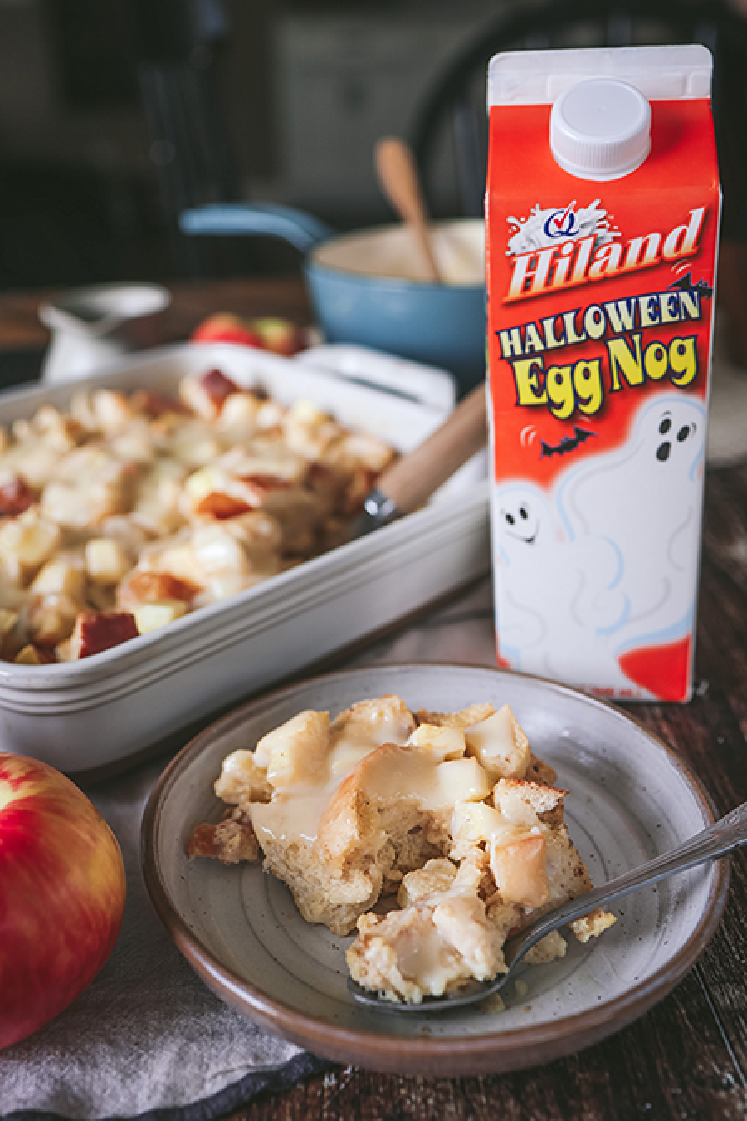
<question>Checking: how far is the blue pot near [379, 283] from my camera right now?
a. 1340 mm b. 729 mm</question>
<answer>b. 729 mm</answer>
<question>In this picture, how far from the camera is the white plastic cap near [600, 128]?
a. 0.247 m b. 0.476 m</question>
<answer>b. 0.476 m</answer>
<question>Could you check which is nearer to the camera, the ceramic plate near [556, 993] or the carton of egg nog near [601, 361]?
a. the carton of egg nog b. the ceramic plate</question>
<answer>b. the ceramic plate</answer>
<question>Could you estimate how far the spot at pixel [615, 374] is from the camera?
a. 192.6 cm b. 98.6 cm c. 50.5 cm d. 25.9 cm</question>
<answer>c. 50.5 cm</answer>
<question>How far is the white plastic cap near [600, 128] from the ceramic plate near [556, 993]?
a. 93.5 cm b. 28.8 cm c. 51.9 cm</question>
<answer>b. 28.8 cm</answer>
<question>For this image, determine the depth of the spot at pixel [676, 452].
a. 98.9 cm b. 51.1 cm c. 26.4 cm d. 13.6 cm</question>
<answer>b. 51.1 cm</answer>
